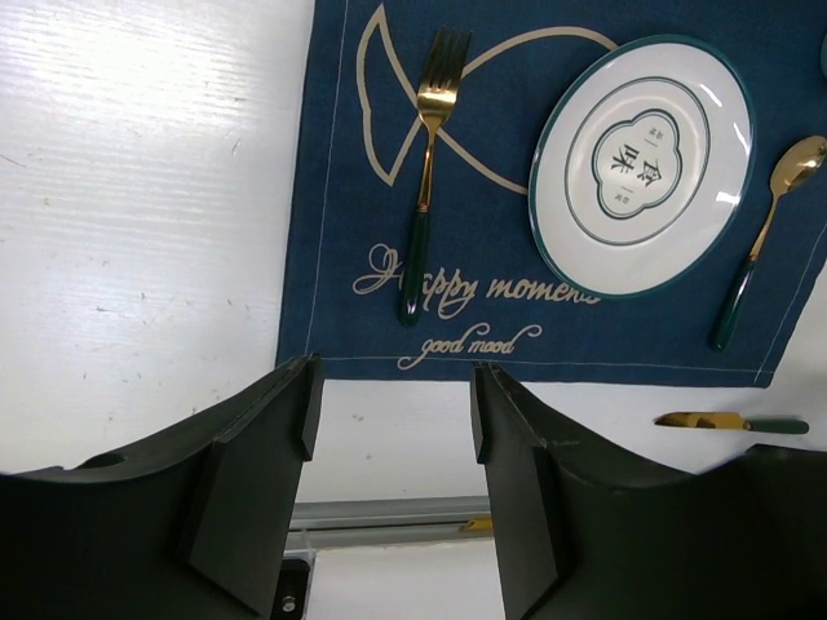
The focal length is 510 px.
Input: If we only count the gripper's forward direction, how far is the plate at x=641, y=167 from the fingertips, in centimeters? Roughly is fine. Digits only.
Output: 23
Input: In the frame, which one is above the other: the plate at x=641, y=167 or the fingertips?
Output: the plate at x=641, y=167
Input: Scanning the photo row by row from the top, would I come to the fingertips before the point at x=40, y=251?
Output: no
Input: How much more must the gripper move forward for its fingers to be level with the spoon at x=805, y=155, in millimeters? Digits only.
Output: 261
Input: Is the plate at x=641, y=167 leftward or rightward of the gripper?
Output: right
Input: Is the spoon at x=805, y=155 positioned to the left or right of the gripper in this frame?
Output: right
